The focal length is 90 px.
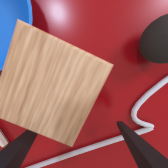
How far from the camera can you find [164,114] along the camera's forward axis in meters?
0.123

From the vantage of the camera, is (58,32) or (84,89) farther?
(58,32)

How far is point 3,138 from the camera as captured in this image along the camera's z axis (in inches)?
4.96

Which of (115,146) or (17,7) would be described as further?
(115,146)

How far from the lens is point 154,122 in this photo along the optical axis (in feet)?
0.412

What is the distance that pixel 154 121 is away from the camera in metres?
0.125

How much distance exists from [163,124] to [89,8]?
0.173 m

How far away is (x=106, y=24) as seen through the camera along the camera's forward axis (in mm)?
105

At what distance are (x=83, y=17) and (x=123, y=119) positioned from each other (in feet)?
0.442

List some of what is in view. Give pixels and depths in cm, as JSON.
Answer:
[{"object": "block", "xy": [49, 84], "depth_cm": 4.5}, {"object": "ball", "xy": [155, 41], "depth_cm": 7.6}]

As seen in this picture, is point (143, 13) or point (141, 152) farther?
point (143, 13)

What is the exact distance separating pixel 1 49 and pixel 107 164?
20.7cm

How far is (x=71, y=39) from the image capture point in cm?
10.8

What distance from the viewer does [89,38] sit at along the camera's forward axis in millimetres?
107

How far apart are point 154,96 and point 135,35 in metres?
0.080

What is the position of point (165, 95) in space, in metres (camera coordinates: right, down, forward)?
(0.105, 0.015, 0.119)

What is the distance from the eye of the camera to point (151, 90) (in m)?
0.112

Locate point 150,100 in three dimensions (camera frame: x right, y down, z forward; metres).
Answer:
(0.087, 0.022, 0.120)
